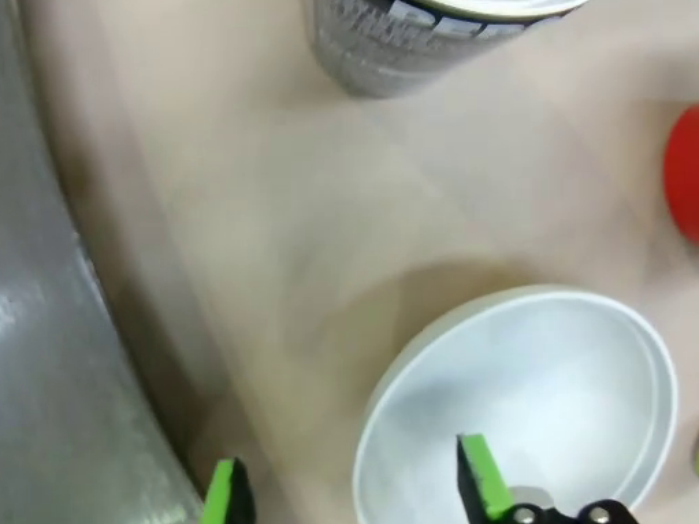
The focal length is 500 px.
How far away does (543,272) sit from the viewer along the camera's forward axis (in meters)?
0.189

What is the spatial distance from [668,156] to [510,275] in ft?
0.302

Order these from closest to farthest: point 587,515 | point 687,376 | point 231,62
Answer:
point 587,515 < point 231,62 < point 687,376

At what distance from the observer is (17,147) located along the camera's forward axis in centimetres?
14.1

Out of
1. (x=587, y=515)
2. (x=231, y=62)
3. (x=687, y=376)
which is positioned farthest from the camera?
(x=687, y=376)

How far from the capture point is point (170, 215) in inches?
6.21

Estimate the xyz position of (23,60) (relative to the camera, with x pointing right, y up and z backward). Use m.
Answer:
(-0.111, 0.070, -0.135)

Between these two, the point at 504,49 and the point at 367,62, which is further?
the point at 504,49

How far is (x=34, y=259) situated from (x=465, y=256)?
156 mm

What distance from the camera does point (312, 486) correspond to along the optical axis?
19.2 cm

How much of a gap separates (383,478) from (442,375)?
40mm

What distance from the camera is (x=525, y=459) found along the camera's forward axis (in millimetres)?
166

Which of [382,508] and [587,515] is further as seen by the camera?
[382,508]

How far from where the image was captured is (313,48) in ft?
0.476

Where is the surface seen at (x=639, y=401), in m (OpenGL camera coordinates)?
(0.109, -0.051, -0.159)

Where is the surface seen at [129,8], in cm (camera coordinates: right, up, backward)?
(-7.2, 8.5, -13.9)

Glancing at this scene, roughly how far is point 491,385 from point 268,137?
0.111 m

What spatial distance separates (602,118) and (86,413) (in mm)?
234

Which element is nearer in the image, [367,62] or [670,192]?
[367,62]

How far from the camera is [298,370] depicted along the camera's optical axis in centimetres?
17.9

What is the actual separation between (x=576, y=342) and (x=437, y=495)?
0.241 feet

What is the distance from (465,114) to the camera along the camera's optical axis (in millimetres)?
168

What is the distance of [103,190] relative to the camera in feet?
0.496
